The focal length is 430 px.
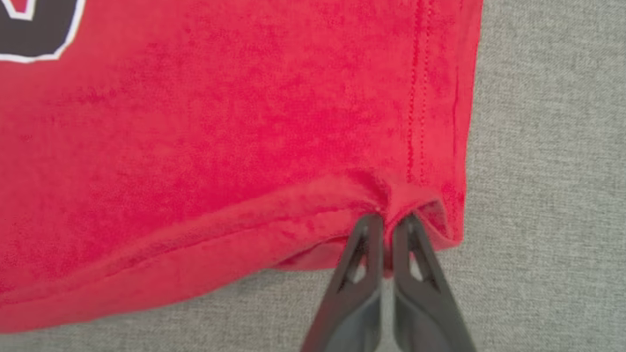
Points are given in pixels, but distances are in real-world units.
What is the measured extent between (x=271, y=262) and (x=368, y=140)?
56 millimetres

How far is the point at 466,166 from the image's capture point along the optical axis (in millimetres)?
167

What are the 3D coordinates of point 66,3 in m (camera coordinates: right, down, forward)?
(-0.090, -0.063, 0.172)

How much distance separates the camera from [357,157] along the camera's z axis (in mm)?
158

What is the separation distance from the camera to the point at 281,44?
167mm

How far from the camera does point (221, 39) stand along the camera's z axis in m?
0.168

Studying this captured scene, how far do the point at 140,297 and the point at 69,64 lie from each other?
8.8 cm

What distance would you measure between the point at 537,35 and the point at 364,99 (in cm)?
8.0

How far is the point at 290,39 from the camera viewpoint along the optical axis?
6.57 inches

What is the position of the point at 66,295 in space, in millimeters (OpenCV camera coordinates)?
(-84, 41, 159)

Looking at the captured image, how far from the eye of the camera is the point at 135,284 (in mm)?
157

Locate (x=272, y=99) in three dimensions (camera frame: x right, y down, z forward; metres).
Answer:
(-0.014, -0.028, 0.165)

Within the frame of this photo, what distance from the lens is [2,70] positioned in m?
0.171

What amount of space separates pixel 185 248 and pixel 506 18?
0.154 metres

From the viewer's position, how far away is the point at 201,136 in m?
0.165

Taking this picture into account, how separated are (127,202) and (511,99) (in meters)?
0.152

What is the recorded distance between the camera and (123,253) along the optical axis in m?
0.161

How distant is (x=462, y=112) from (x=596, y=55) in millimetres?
67
